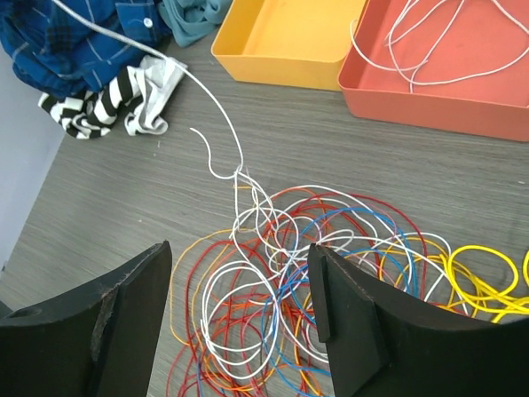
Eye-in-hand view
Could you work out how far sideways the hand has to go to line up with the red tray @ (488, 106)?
198 mm right
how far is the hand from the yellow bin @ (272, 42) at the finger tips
roughly 414 mm
